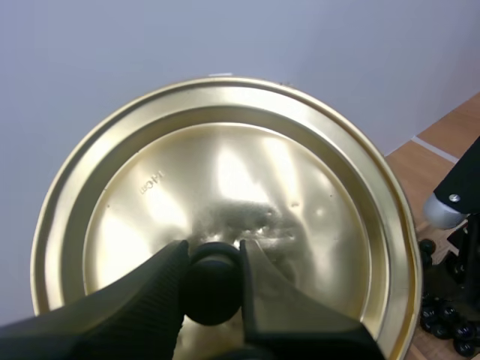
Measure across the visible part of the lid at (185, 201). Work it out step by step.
Actual span ≈ 16.2 cm
Edges: (52, 184), (413, 230)
Span in the image = √((413 − 52)² + (230 − 184)²) = 364 px
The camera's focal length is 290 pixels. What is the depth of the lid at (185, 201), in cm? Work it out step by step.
Depth = focal length × actual span ÷ span in the image = 290 × 16.2 ÷ 364 = 12.9 cm
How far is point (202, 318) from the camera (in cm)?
10.6
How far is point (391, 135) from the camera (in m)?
0.55
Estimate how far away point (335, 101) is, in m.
0.43
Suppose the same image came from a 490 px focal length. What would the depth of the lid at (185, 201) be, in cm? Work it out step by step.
Depth = focal length × actual span ÷ span in the image = 490 × 16.2 ÷ 364 = 21.8 cm
